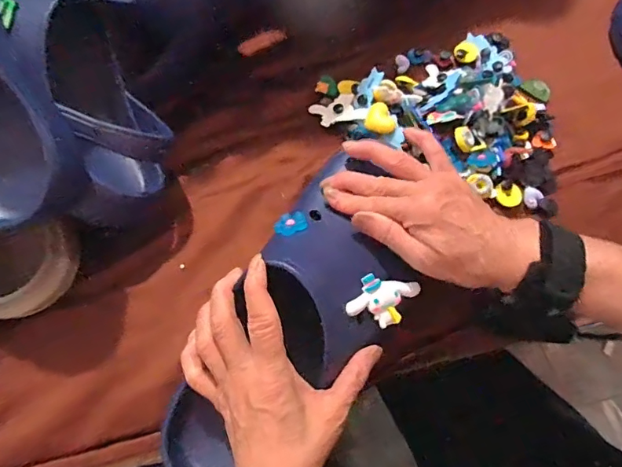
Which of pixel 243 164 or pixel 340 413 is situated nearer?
pixel 340 413

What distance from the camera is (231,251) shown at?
0.450 metres

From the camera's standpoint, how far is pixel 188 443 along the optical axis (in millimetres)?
354

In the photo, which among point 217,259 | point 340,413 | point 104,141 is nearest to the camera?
point 340,413

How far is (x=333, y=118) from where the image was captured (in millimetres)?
462

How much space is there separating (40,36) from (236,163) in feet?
0.625

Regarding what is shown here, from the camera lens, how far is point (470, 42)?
0.501 m

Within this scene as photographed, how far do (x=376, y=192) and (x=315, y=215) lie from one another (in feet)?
0.171

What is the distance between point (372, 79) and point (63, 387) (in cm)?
41.2

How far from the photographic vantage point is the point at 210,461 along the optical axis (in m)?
0.351

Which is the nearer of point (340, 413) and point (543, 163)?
point (340, 413)

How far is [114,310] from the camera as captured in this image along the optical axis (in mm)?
448

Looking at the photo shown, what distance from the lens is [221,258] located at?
0.447 metres

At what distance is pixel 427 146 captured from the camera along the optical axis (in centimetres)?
38.4

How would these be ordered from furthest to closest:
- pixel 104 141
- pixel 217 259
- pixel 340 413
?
pixel 217 259 → pixel 104 141 → pixel 340 413

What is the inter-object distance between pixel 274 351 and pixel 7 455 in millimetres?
281

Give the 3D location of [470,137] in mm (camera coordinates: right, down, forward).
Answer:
(148, -90, 439)

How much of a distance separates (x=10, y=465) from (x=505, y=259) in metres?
0.443

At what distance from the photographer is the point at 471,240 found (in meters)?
0.327

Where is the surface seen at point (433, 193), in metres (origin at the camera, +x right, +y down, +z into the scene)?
(0.086, -0.029, 0.331)

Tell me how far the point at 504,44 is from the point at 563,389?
75.3cm

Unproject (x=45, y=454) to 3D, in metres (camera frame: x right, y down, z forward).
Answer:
(-0.235, 0.195, 0.413)

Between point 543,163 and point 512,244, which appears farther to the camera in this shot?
point 543,163
